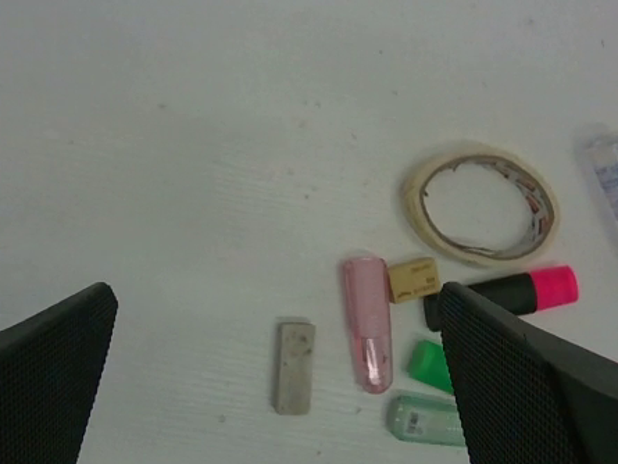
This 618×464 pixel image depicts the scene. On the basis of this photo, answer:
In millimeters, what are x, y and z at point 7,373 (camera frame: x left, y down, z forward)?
(54, 25, 95)

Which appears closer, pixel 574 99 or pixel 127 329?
pixel 127 329

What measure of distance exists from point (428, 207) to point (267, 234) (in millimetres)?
109

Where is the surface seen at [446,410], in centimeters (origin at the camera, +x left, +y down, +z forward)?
(-8.8, 11.5, 34.8)

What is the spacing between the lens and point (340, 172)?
345 mm

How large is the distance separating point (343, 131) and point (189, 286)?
0.14m

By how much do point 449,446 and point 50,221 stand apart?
0.29 metres

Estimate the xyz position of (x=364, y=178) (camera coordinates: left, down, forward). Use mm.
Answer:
(-35, -34, 348)

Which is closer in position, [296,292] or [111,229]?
[111,229]

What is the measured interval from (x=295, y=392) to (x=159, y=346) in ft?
0.28

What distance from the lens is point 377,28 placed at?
353 mm

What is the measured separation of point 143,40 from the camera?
12.50 inches

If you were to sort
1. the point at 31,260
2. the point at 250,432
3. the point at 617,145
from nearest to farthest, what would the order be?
the point at 31,260, the point at 250,432, the point at 617,145

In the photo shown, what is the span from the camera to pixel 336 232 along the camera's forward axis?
1.125 feet

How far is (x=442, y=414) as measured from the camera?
0.35 m

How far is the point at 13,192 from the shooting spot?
0.30m

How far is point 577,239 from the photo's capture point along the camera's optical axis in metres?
0.39

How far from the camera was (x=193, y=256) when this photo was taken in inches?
12.67

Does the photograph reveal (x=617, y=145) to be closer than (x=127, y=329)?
No

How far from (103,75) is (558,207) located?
30.1cm

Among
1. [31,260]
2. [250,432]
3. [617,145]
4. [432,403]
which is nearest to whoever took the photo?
[31,260]

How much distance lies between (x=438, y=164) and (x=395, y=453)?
0.618ft

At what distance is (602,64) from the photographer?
39.3 cm
